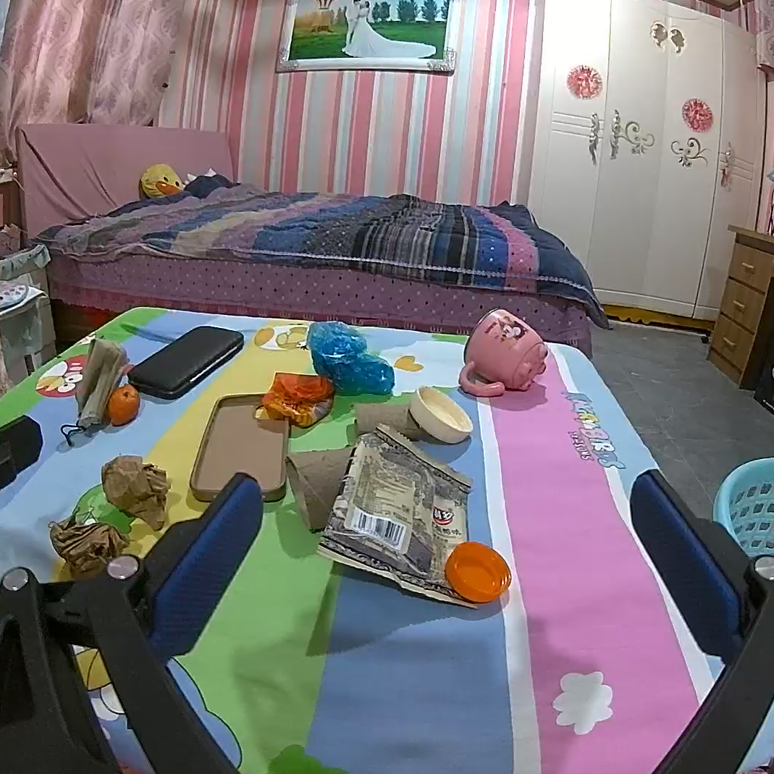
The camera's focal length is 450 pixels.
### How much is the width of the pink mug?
84 mm

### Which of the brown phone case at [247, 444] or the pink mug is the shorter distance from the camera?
The brown phone case

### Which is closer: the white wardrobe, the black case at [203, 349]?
The black case

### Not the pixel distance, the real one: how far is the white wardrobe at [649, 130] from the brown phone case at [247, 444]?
2719 mm

